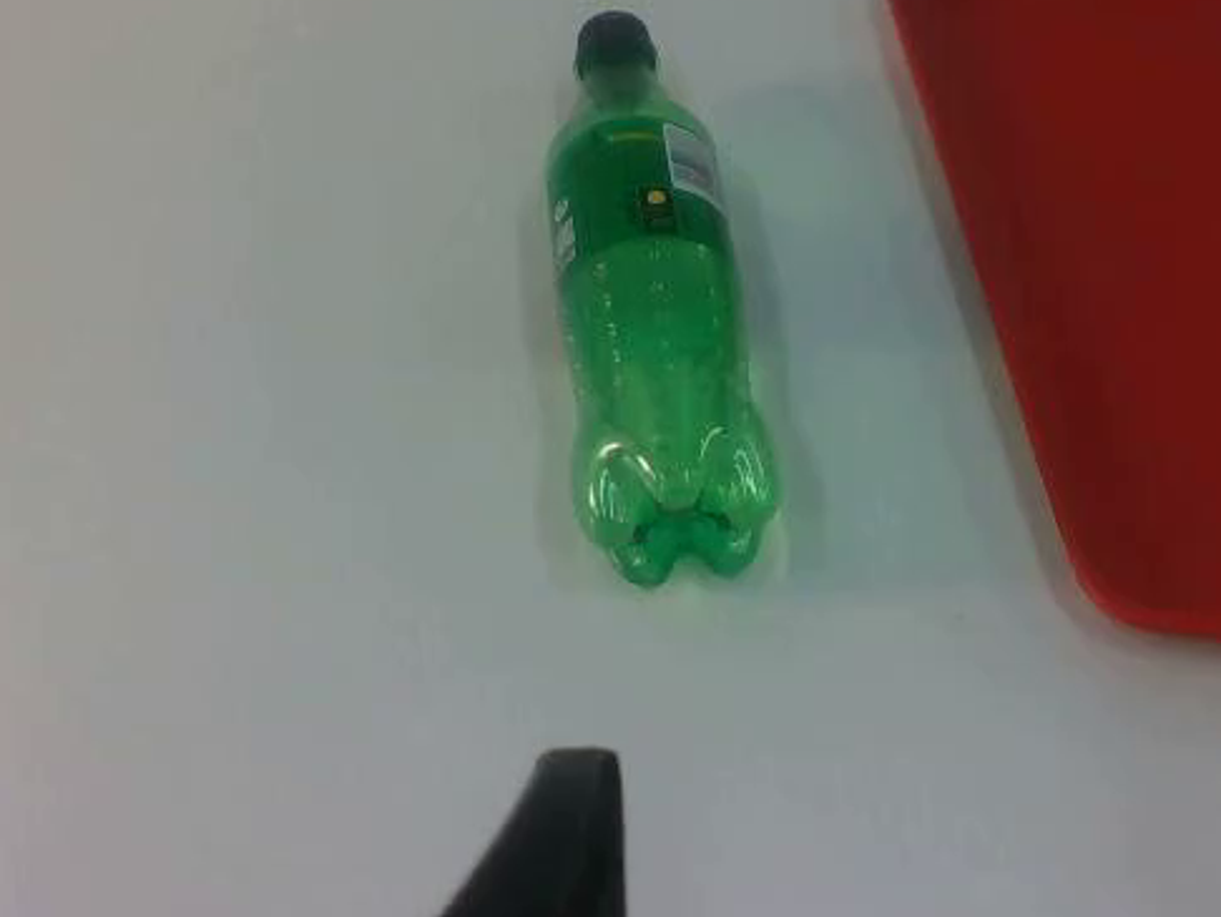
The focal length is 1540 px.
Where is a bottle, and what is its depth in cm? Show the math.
Location: (672, 476)
Edge pixels: (562, 307), (736, 285)
Apparent size = √((736 - 562)² + (307 - 285)²) = 175 px
True size ≈ 5.5 cm
Depth = focal length × true size / apparent size = 1540 × 5.5 / 175 = 48.4 cm
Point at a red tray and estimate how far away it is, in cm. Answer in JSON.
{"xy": [1187, 61], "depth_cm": 61.1}
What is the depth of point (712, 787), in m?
0.420
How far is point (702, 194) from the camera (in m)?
0.500
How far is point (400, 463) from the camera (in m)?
0.497
